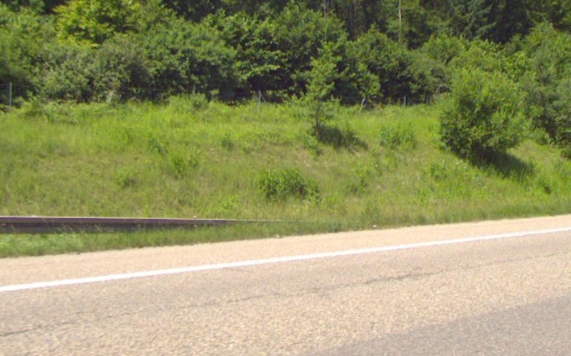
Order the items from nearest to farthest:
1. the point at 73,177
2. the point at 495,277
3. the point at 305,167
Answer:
the point at 495,277 < the point at 73,177 < the point at 305,167

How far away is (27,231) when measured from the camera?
1221cm

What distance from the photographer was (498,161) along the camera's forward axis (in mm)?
31371

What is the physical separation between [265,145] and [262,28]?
1361 centimetres

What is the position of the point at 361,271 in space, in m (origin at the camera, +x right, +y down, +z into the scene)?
(1.09, 1.29, 9.90)

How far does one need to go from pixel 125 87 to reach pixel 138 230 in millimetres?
16284

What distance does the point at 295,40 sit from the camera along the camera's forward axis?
117 feet

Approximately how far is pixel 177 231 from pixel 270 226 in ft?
7.97

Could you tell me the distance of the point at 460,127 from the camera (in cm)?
3031

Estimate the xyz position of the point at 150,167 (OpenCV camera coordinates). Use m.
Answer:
(-3.71, -0.27, 18.93)

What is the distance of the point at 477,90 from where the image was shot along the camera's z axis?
30.6 metres

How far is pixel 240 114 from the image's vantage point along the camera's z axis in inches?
1064

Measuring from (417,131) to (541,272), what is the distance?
2040cm

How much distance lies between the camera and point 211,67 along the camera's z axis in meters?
31.5

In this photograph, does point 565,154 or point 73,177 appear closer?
point 73,177

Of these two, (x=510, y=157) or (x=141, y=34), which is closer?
(x=141, y=34)

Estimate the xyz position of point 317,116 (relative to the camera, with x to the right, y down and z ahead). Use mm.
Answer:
(1465, -2732, 31711)

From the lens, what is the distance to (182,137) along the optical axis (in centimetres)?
2146

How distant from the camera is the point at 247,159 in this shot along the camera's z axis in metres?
21.8

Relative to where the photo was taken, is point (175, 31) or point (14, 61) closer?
point (14, 61)

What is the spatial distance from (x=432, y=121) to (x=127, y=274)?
2544cm

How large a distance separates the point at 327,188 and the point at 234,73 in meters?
13.5

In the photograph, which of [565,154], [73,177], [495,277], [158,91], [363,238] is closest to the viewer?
[495,277]
